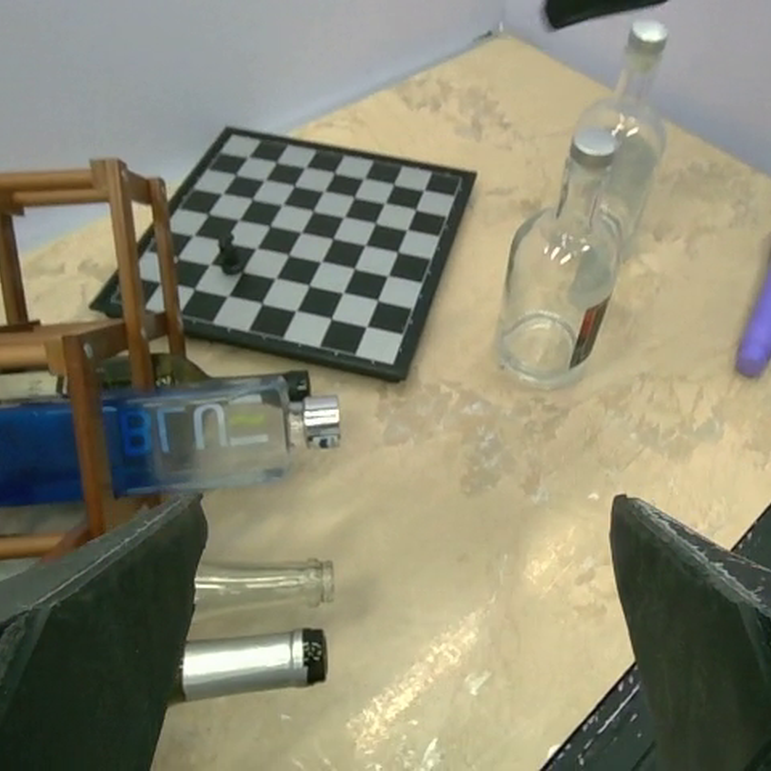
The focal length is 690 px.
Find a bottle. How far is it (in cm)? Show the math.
Location: (562, 249)
Edge pixels: (512, 247), (616, 266)
Apparent span = sqrt((616 - 512)^2 + (266 - 247)^2) = 106 px
Physical span ≈ 8.5 cm
Distance = focal length * physical span / apparent span = 690 * 8.5 / 106 = 55.3 cm
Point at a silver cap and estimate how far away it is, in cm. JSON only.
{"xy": [648, 32], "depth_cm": 58.3}
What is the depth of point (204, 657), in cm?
34.0
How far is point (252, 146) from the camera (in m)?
0.819
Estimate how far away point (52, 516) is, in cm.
42.3
